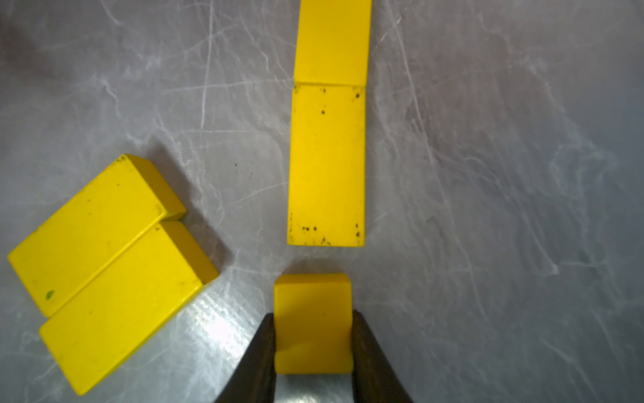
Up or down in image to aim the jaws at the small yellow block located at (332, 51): up
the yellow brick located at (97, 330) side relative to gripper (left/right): left
